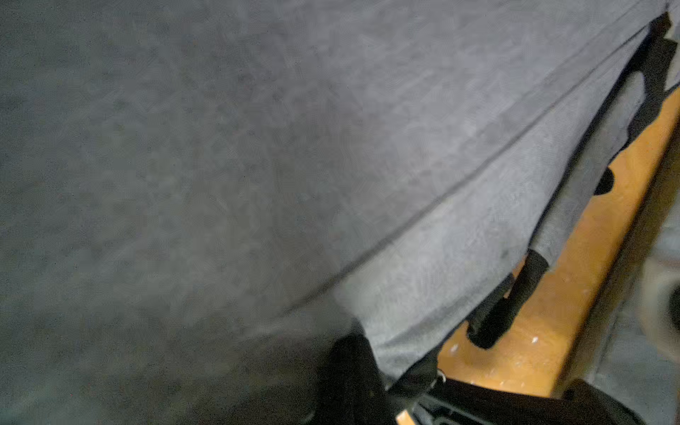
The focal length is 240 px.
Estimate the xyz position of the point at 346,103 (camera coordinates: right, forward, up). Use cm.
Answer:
(0.1, 6.5, 2.7)

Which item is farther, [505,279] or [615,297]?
[615,297]

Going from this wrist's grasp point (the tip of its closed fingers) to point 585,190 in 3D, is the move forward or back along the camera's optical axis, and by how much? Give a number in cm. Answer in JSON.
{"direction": "forward", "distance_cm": 3.7}

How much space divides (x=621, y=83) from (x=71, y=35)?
0.718 feet

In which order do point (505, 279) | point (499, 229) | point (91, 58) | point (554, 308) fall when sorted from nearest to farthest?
point (91, 58) < point (499, 229) < point (505, 279) < point (554, 308)

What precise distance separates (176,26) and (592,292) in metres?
0.36

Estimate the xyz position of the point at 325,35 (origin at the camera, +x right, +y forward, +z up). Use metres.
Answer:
(-0.004, 0.061, 0.042)

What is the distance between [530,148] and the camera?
0.10 m

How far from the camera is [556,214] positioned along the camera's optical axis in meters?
0.13

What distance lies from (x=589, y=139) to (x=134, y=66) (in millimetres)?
195

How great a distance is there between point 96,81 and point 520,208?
0.497ft

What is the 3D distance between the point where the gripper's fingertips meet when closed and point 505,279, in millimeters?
98

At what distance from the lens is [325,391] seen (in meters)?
0.07

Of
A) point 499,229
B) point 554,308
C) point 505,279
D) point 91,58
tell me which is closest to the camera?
point 91,58

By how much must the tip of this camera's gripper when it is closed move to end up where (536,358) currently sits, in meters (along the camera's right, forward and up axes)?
(0.169, 0.110, -0.069)

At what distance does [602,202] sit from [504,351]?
0.16 metres

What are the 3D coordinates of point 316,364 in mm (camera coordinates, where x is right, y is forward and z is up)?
(-10, 91, -55)

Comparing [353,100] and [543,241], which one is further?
[543,241]

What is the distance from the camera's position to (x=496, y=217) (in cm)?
10.3

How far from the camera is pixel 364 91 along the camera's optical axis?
2.56 inches

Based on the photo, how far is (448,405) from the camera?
10.5cm

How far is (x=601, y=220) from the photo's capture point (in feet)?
0.71

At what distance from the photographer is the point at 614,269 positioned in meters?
0.25

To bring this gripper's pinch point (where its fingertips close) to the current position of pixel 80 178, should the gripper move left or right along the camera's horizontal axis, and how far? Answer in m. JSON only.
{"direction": "left", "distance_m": 0.057}

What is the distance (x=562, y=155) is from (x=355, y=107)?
0.387 feet

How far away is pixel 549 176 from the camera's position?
0.12m

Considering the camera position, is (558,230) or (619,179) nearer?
(558,230)
